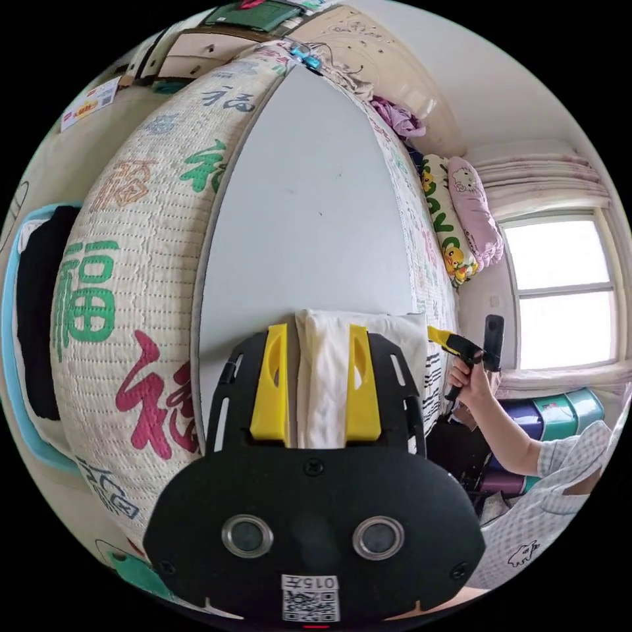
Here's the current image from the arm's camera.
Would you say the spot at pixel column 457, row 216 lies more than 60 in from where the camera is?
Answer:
no
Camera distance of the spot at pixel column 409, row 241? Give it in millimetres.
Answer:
It's 444 mm away.
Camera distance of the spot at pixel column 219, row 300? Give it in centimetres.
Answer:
The spot at pixel column 219, row 300 sits about 12.7 cm away.
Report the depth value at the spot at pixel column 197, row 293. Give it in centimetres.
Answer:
Looks like 12.4 cm.
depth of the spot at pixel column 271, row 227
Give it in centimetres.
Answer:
Roughly 16.2 cm from the viewpoint.
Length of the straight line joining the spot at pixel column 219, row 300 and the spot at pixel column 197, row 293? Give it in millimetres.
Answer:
About 20 mm.
